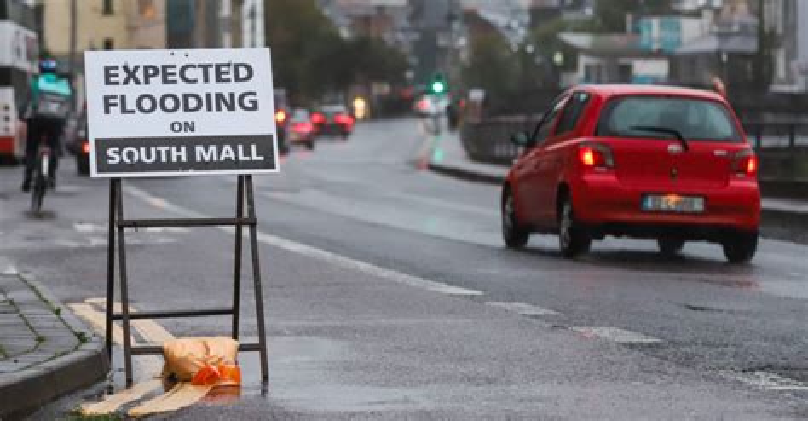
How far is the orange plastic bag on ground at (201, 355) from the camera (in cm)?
1043.0
